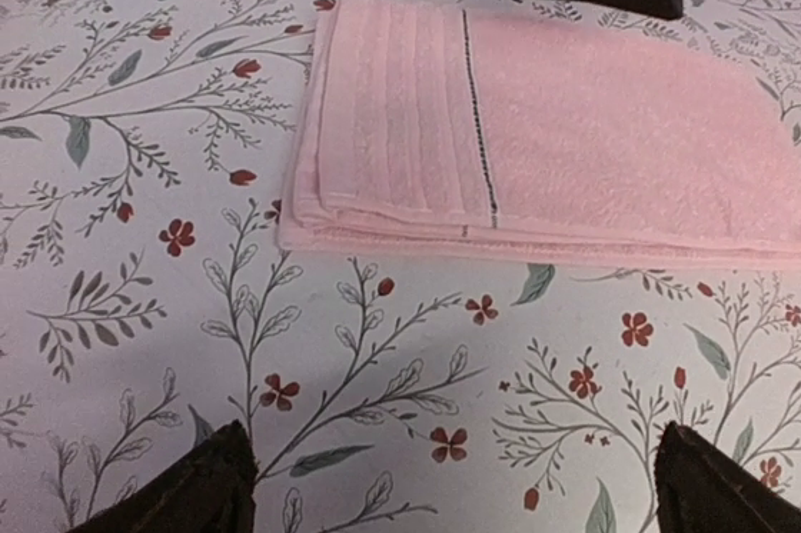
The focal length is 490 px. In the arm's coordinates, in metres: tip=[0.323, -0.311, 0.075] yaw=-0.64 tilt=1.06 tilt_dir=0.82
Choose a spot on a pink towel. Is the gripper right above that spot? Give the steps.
Pink towel: pixel (465, 133)
Spot straight below the gripper: (416, 476)
Offset right in the image ≈ 0.018 m
Offset up in the image ≈ 0.154 m
Image right, in the arm's axes = (cos(yaw), sin(yaw)) = (cos(-0.64), sin(-0.64)) = (0.802, -0.597)
Image up, in the arm's axes = (-sin(yaw), cos(yaw)) = (0.597, 0.802)
Move = offset right * image right + offset up * image up = 0.018 * (0.802, -0.597) + 0.154 * (0.597, 0.802) = (0.106, 0.113) m
New position = tip + move = (0.323, -0.311) + (0.106, 0.113) = (0.429, -0.198) m
Distance to move = sqrt(0.106^2 + 0.113^2) = 0.155 m
Lined up (within 0.02 m)? 0.155 >= 0.02, so no
